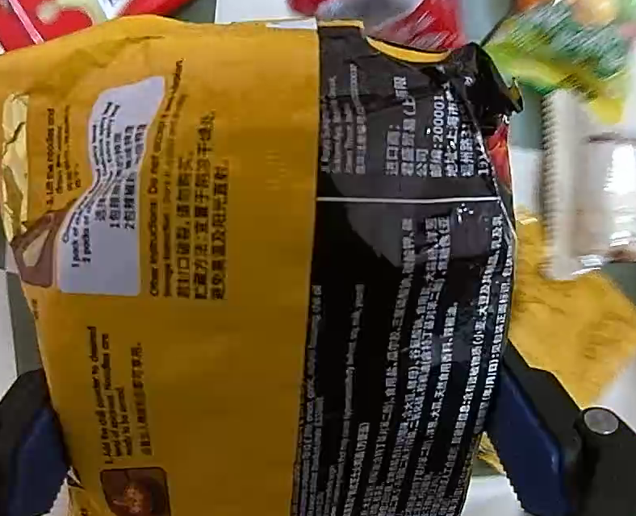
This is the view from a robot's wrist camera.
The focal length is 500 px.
### How far would I have to move to get from pixel (16,192) to pixel (227,454) in a straight line, in centimeters? Leave out the unit.
6.5

### Is the distance from the camera to pixel (135,439) smaller than the distance from the camera to pixel (144,4)? True or false?
true

### Calculate the distance from pixel (135,439) to pixel (252,189). I need it in centimeters. Leave out the unit.
5.3

### Q: distance between pixel (572,70) and pixel (229,172), in centimeters? Leave out the unit.
15.7

### What is the depth value of pixel (227,454), in centimeters? Leave out the unit.
9.0

